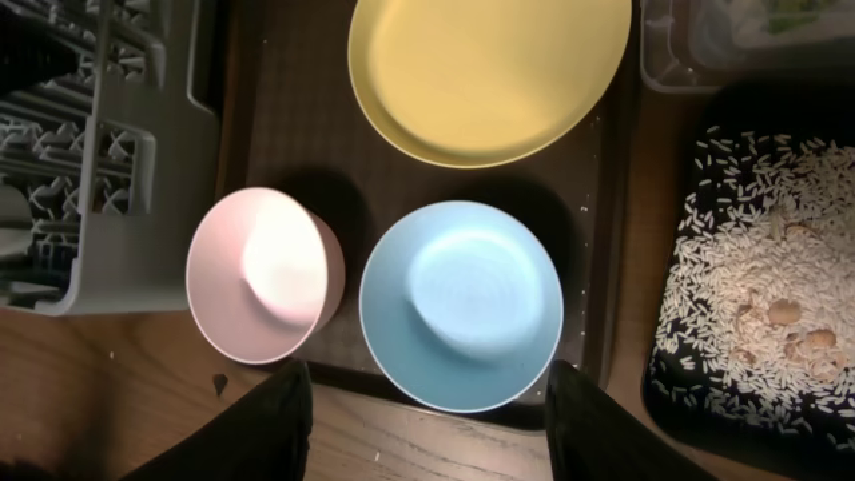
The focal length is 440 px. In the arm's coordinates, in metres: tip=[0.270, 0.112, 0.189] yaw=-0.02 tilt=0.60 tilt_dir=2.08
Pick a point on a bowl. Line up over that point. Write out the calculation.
Bowl: pixel (461, 305)
Where the gripper would land: (523, 318)
Error right in the picture ≈ -0.041 m
Error up in the picture ≈ 0.007 m
Picture right, in the arm's axes = (cos(yaw), sin(yaw)) = (cos(-0.02), sin(-0.02)) = (1.000, -0.020)
Picture up, in the arm's axes = (-sin(yaw), cos(yaw)) = (0.020, 1.000)
Move = error right × picture right + error up × picture up = -0.041 × (1.000, -0.020) + 0.007 × (0.020, 1.000) = (-0.041, 0.008) m
Target = tip + move = (0.270, 0.112) + (-0.041, 0.008) = (0.229, 0.120) m
Distance to move = √((-0.041)² + 0.008²) = 0.042 m
Lined up to begin with (within 0.02 m)? 0.042 ≥ 0.02, so no
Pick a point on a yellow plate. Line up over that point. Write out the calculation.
Yellow plate: pixel (482, 74)
Where the gripper would land: (523, 318)
Error right in the picture ≈ -0.025 m
Error up in the picture ≈ 0.166 m
Picture right, in the arm's axes = (cos(yaw), sin(yaw)) = (cos(-0.02), sin(-0.02)) = (1.000, -0.020)
Picture up, in the arm's axes = (-sin(yaw), cos(yaw)) = (0.020, 1.000)
Move = error right × picture right + error up × picture up = -0.025 × (1.000, -0.020) + 0.166 × (0.020, 1.000) = (-0.022, 0.167) m
Target = tip + move = (0.270, 0.112) + (-0.022, 0.167) = (0.248, 0.279) m
Distance to move = √((-0.022)² + 0.167²) = 0.168 m
Lined up to begin with (within 0.02 m)? 0.168 ≥ 0.02, so no
